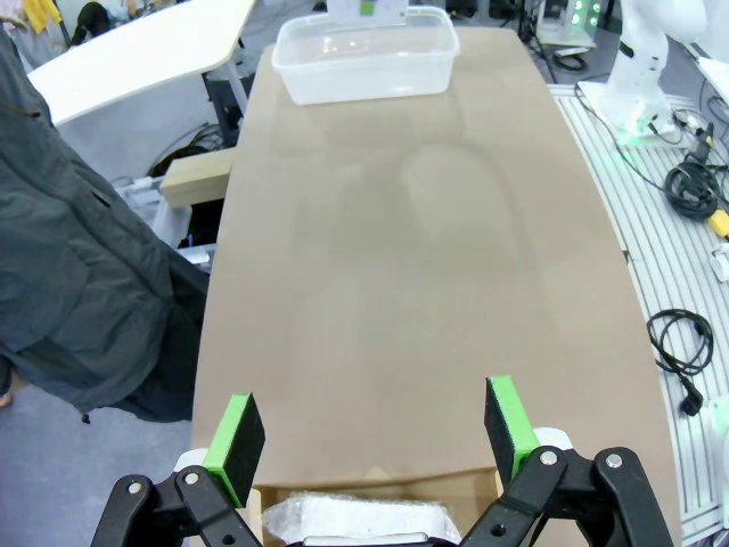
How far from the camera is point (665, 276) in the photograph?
2.100 feet

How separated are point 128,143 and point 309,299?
234.3cm

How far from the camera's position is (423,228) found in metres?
0.570

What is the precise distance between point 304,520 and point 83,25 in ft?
13.384

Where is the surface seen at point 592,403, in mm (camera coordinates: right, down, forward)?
(269, 148, 432)

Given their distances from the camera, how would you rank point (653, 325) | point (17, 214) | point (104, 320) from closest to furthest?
point (17, 214)
point (104, 320)
point (653, 325)

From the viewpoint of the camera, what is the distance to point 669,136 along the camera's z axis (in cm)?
79.7

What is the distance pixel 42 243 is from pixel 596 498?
0.610 m

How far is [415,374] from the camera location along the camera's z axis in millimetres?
474

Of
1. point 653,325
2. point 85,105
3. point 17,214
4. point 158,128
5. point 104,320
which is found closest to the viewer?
point 17,214

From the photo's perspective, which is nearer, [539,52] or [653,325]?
[653,325]

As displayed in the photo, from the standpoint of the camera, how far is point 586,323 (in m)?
0.482

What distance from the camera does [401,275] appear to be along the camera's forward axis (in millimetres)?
539

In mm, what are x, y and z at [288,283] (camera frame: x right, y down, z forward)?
(-106, 3, 547)

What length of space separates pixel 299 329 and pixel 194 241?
4.341 ft

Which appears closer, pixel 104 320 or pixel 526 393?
pixel 526 393

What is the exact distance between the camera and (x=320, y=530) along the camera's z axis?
1.070 feet

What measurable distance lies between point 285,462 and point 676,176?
3.133 ft

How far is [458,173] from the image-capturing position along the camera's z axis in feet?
2.012

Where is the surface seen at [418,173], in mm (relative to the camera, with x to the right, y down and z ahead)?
(77, -164, 620)

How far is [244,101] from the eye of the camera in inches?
49.87

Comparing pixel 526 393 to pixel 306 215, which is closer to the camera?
pixel 526 393

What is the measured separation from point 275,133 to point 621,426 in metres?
0.703
